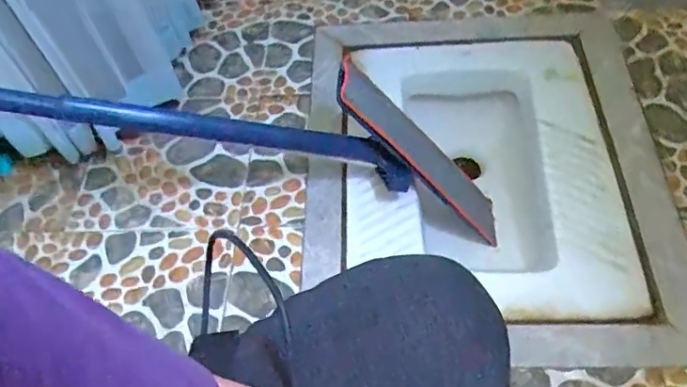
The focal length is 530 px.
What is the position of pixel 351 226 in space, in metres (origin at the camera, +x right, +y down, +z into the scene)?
(0.013, 0.056, 0.914)

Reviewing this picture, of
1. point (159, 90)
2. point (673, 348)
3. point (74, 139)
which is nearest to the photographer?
point (673, 348)

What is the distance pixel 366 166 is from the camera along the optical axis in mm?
916

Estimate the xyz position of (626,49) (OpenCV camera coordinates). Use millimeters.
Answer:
(585, -298, 1093)

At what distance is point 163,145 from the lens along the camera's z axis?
1.004 m

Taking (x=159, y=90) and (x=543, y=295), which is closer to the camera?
(x=543, y=295)

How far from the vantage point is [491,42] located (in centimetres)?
115.1

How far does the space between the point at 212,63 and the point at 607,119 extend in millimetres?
806

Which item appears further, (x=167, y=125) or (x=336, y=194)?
(x=336, y=194)

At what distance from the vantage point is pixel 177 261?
0.866m

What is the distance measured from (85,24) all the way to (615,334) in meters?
0.984

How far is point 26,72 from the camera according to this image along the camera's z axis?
2.603ft

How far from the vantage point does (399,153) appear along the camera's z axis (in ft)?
2.941

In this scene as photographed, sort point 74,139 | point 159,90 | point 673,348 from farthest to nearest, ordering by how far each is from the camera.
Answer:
point 159,90, point 74,139, point 673,348

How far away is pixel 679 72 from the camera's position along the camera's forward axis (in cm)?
103.1

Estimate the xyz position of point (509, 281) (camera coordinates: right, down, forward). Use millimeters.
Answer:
(293, 154, 940)

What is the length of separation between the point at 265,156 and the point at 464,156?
0.506m

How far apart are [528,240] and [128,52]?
2.765 ft

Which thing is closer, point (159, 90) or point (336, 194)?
point (336, 194)

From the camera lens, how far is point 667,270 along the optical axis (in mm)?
821

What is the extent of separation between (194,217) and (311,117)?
0.326 m

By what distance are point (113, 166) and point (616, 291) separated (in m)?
0.913

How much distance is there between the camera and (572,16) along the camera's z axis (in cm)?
116.7
